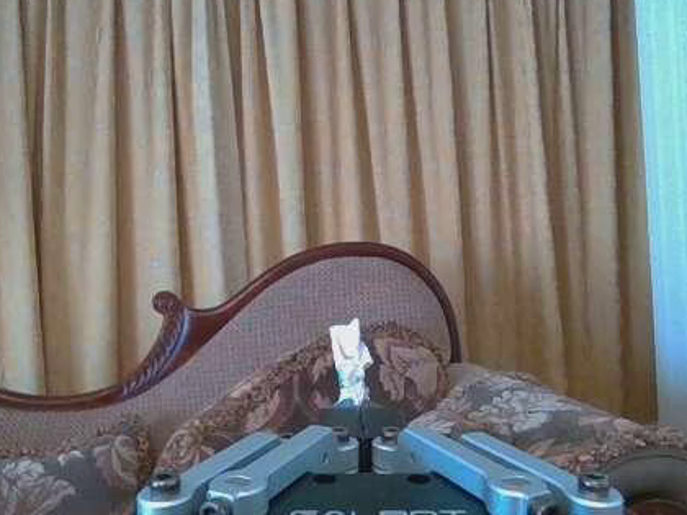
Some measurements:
- distance from camera to the point at x=234, y=376: 1.67 m
- distance from camera to the point at x=318, y=286: 1.76 m
- distance from camera to the point at x=488, y=219: 2.48 m
- distance from camera to the point at x=493, y=334: 2.48 m
- distance from camera to the point at x=251, y=208: 2.32 m
